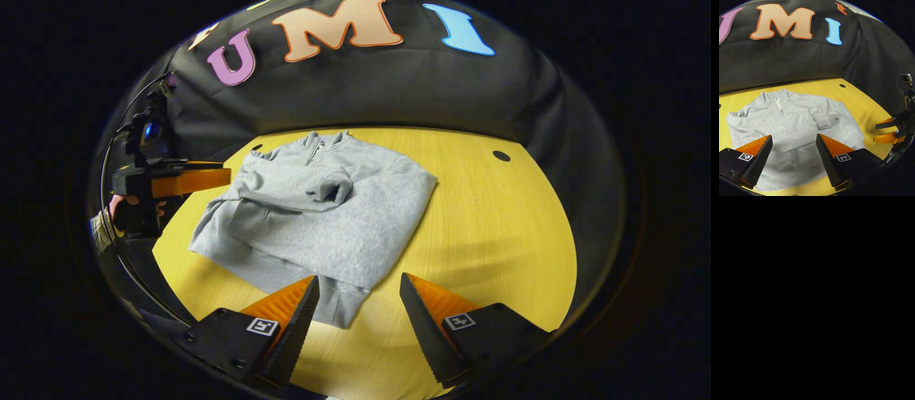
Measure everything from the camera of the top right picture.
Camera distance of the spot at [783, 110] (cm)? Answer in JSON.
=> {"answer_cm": 32.6}
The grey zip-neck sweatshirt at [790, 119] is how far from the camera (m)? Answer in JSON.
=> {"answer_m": 0.299}
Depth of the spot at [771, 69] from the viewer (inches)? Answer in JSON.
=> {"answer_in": 15.1}
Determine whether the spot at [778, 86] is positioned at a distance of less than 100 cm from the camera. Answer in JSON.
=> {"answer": true}
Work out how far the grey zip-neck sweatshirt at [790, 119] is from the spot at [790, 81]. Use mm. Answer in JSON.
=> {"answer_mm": 307}
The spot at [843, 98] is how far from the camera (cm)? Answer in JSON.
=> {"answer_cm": 48.5}
